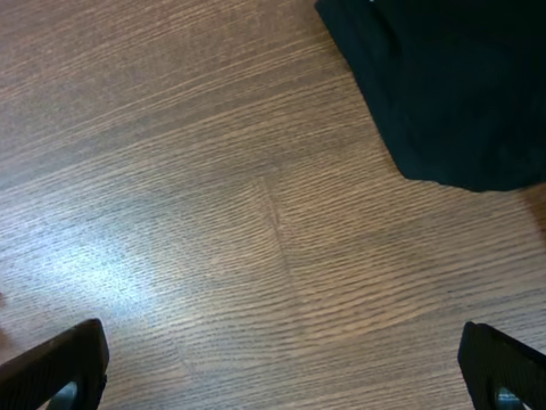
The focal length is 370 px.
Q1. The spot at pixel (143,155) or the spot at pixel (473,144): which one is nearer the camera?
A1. The spot at pixel (473,144)

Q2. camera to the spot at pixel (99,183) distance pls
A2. 23.7 cm

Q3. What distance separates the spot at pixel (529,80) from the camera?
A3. 17.7 cm

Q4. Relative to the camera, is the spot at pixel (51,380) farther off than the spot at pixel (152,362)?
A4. No

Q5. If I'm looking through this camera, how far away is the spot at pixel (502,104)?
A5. 17.7 cm

